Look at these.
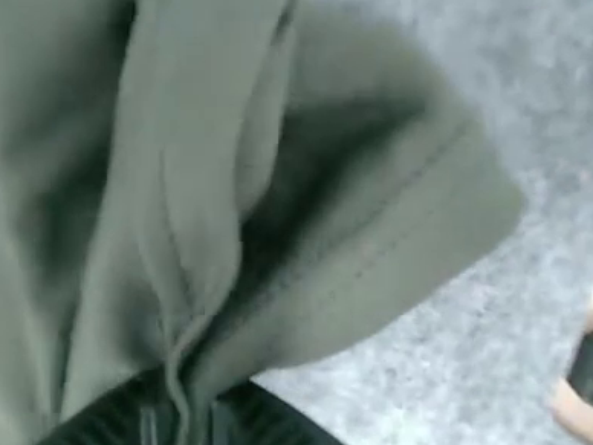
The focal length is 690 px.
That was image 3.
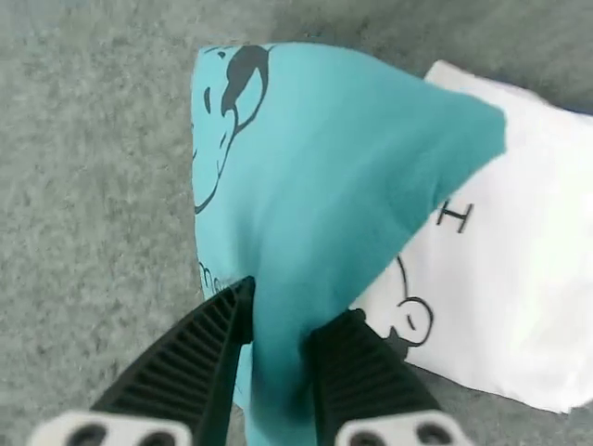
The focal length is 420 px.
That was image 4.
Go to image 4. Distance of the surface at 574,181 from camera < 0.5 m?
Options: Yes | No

Yes

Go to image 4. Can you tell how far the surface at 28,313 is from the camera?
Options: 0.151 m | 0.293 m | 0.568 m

0.293 m

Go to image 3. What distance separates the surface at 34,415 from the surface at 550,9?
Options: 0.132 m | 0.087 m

0.132 m

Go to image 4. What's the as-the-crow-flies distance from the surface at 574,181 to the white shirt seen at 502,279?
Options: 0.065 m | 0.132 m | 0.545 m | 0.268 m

0.065 m

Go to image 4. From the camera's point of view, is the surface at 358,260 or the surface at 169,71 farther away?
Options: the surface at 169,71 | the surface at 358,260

the surface at 169,71

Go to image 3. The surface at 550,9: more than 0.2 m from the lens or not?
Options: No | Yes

No

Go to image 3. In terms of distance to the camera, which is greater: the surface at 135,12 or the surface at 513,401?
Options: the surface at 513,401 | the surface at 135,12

the surface at 513,401

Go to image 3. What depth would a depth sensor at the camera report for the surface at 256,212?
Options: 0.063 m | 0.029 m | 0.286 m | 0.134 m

0.134 m

